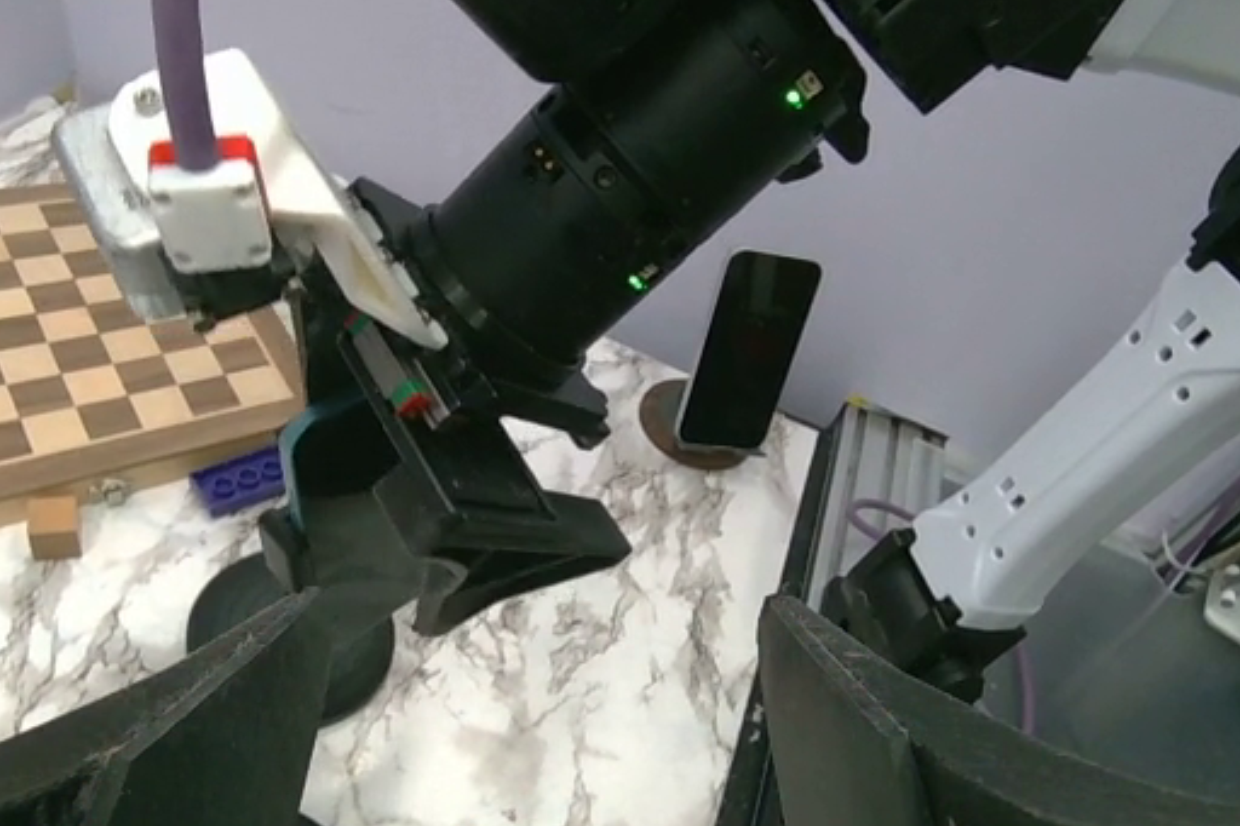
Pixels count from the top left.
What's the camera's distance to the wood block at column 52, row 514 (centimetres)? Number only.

52.2

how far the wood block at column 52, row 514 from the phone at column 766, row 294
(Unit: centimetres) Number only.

45.3

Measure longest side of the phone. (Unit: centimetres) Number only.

14.8

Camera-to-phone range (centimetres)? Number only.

62.9

